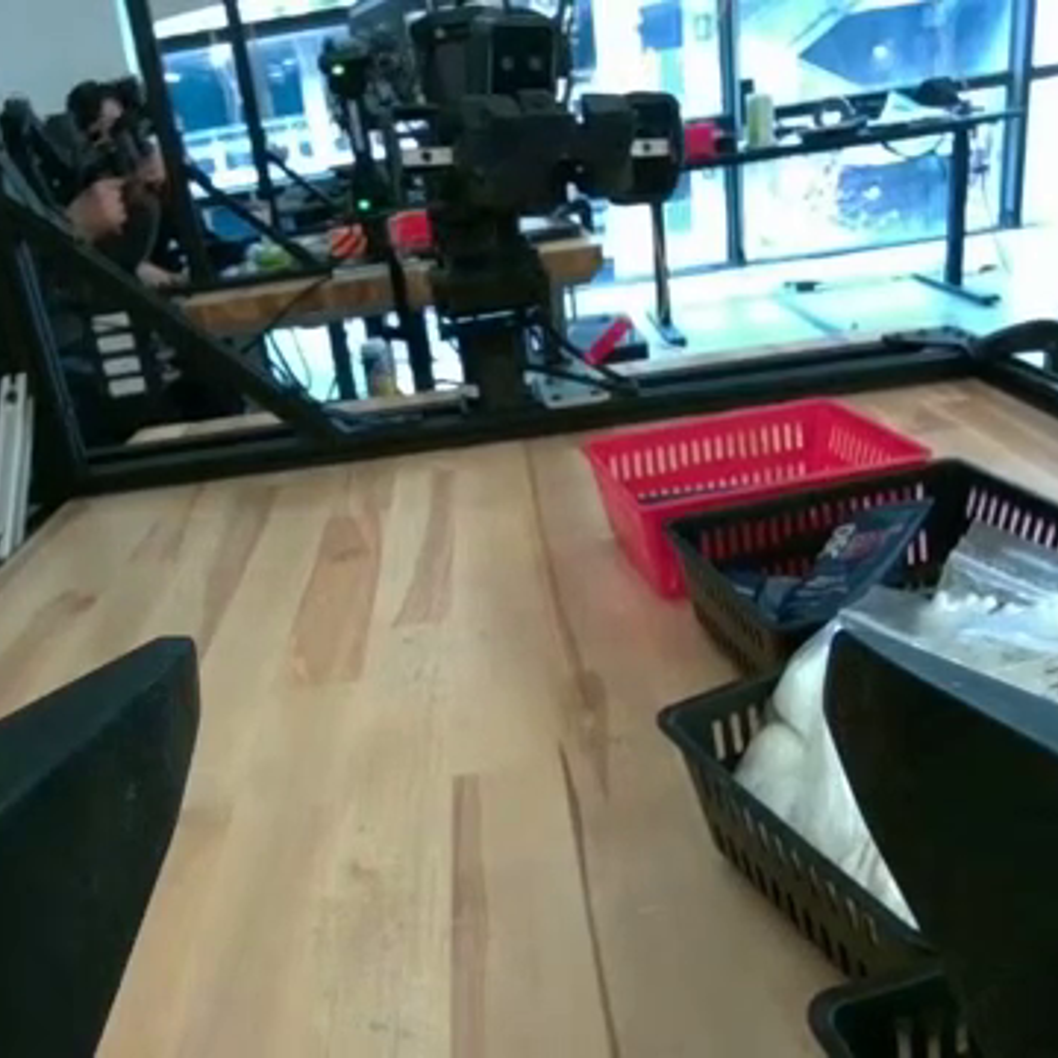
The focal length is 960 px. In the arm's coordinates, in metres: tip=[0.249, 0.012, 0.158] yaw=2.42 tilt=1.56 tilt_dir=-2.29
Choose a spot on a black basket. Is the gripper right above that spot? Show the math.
Black basket: at (765, 533)
Where the gripper would land: below the picture
Offset right in the picture ≈ 0.120 m
Offset up in the picture ≈ 0.332 m
Picture right, in the arm's axes = (cos(yaw), sin(yaw)) = (cos(2.42), sin(2.42)) = (-0.751, 0.661)
Picture up, in the arm's axes = (-sin(yaw), cos(yaw)) = (-0.661, -0.751)
Move = offset right × picture right + offset up × picture up = 0.120 × (-0.751, 0.661) + 0.332 × (-0.661, -0.751) = (-0.310, -0.170) m
New position = tip + move = (0.249, 0.012) + (-0.310, -0.170) = (-0.061, -0.158) m
Length of the move = √((-0.310)² + (-0.170)²) = 0.354 m
Lined up (within 0.02 m)? 0.354 ≥ 0.02, so no
